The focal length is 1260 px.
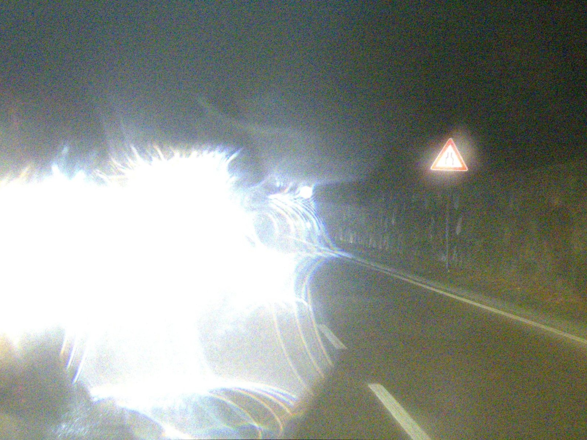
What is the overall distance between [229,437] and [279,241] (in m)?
58.7

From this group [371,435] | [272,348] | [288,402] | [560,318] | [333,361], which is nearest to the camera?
[371,435]

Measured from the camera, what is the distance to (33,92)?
414 inches

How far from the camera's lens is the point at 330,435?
8.69 m

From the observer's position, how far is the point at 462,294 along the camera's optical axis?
75.9 feet

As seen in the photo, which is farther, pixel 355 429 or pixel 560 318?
pixel 560 318

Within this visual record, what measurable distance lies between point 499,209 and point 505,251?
1.99m

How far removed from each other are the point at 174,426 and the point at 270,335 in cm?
640

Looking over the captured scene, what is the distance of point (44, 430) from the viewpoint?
865cm

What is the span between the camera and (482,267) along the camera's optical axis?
93.1ft

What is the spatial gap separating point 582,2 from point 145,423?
23969 mm

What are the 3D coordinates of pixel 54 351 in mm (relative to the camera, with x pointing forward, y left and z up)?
(13262, 2530, -1383)

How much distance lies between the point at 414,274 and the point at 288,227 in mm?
38745

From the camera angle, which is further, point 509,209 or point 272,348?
point 509,209

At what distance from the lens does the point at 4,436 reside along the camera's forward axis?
8638 millimetres

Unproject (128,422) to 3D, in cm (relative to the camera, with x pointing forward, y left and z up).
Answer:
(934, 123, -150)

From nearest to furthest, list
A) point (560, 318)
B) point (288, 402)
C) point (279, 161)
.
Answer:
point (288, 402) < point (560, 318) < point (279, 161)

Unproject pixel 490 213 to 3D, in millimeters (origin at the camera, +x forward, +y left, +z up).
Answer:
(28481, -4447, 135)

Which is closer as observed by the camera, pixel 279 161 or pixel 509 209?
pixel 509 209

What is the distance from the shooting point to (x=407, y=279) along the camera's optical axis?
94.1 feet

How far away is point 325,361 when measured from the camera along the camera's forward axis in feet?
42.2

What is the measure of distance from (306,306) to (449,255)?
9.13 meters

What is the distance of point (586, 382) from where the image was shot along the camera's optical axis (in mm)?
11615
